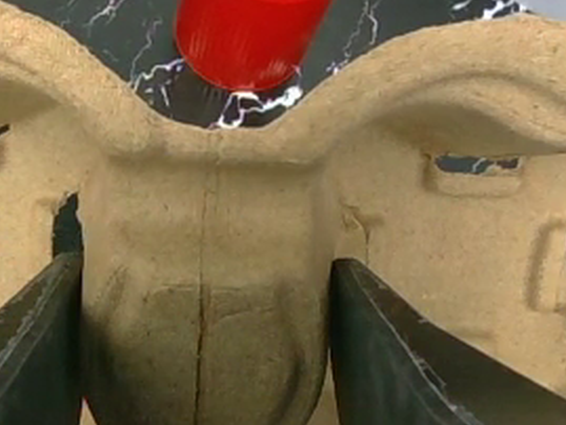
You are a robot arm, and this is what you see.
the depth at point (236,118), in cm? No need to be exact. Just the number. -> 62
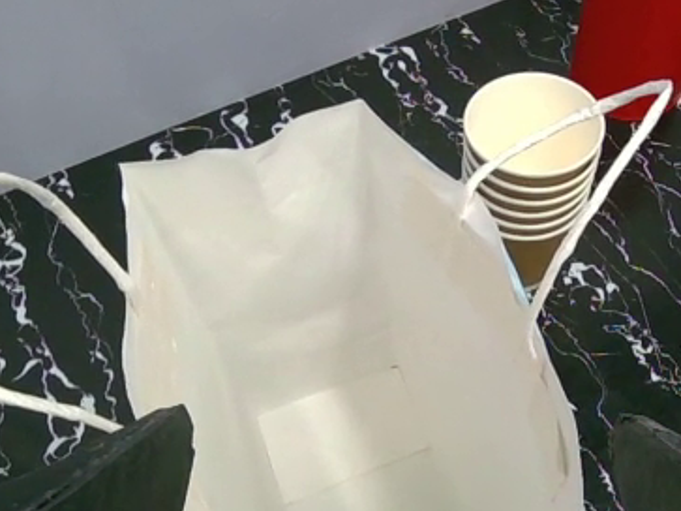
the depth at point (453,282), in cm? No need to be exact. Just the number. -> 32
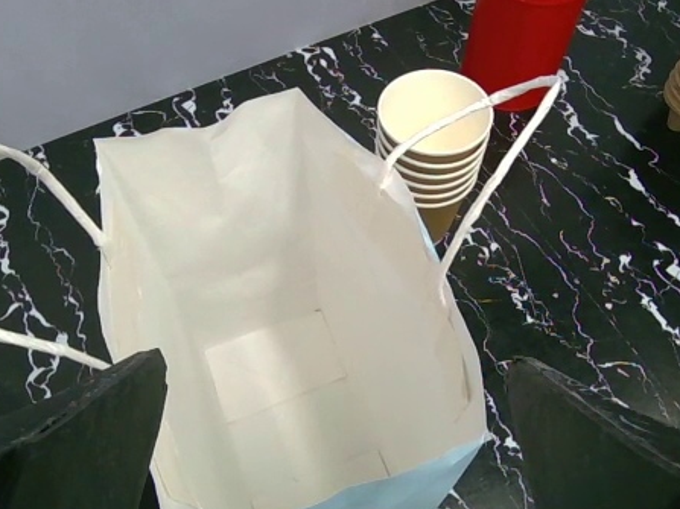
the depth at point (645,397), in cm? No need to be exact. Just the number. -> 49
